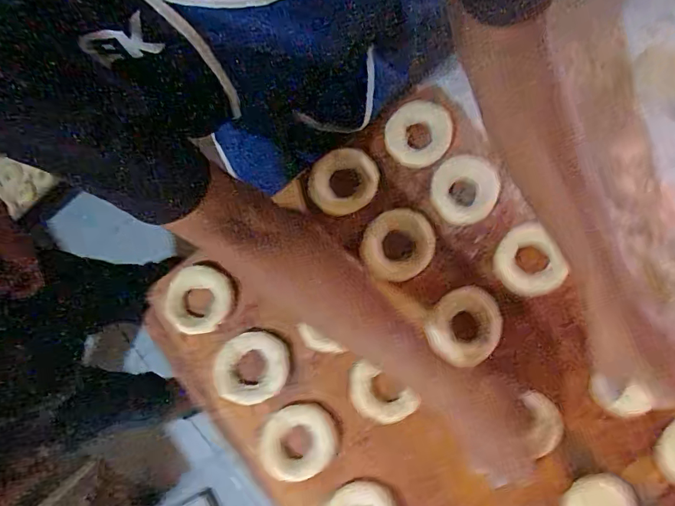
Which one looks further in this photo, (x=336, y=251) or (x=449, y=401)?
(x=336, y=251)

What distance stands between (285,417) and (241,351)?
0.288ft

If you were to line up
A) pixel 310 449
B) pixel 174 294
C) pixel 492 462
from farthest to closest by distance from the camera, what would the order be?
pixel 174 294 > pixel 310 449 > pixel 492 462

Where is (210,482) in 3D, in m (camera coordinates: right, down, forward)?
(-0.405, 0.736, 1.514)

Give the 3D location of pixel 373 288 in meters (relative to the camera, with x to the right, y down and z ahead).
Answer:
(0.041, 0.041, 0.525)

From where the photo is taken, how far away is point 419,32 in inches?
20.76

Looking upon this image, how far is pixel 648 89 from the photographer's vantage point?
542 mm

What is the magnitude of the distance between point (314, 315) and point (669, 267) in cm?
40.5

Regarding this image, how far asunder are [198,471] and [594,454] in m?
1.36

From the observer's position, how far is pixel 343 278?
531 mm

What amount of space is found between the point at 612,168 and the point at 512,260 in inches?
7.01

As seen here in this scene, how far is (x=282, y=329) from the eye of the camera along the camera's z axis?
20.70 inches

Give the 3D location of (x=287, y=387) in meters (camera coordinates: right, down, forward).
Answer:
(-0.054, 0.149, 0.514)

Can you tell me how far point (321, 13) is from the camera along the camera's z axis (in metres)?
0.51

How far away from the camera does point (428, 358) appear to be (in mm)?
498

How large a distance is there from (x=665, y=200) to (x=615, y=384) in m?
0.23

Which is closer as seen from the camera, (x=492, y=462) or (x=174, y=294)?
(x=492, y=462)

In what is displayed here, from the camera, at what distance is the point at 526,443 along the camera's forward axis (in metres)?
0.45

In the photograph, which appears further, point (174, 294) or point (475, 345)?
point (174, 294)

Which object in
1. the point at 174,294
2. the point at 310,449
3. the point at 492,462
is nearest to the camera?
the point at 492,462

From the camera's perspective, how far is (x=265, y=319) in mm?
528

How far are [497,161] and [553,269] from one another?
0.452ft

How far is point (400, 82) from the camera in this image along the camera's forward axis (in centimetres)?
53.8
